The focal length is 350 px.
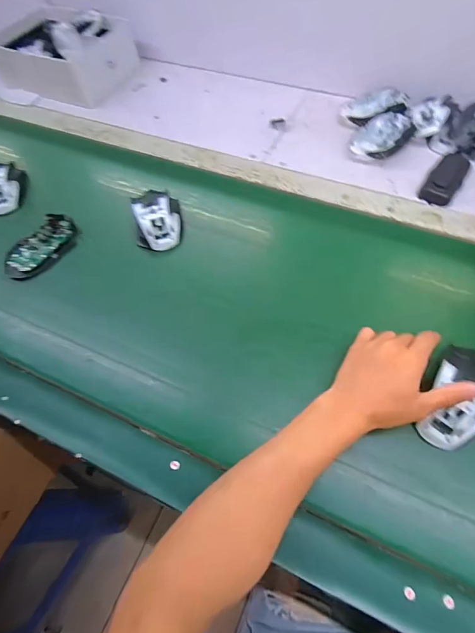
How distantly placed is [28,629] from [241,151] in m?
1.16

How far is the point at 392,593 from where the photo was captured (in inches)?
12.60

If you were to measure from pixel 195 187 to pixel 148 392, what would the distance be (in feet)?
1.11

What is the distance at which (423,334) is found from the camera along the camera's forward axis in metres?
0.38

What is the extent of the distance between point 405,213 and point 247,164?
27.2 centimetres

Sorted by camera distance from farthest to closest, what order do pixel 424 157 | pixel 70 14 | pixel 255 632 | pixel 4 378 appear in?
pixel 70 14, pixel 424 157, pixel 255 632, pixel 4 378

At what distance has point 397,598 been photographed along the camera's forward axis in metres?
0.32

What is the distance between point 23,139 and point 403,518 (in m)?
0.87

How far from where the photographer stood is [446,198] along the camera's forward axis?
0.51 metres

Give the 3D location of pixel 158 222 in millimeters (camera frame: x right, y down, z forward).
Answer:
(-113, -139, 514)

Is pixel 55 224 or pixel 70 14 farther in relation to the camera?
pixel 70 14

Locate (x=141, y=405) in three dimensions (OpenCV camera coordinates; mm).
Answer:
(-110, 101, 423)

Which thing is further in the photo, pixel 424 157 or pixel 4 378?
pixel 424 157

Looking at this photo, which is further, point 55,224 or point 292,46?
point 292,46

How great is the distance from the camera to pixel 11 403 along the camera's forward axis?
426 millimetres

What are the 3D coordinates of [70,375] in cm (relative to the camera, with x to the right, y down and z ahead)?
(-20.4, 7.0, 44.9)

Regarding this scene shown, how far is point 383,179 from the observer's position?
0.56 metres

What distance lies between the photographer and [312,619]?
44.8 cm

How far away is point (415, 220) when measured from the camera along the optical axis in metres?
0.51

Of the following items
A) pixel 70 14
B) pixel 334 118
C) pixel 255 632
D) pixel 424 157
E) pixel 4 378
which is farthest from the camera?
pixel 70 14

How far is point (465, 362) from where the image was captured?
38.1 cm

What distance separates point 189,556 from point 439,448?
256mm

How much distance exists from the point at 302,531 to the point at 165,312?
0.30 metres
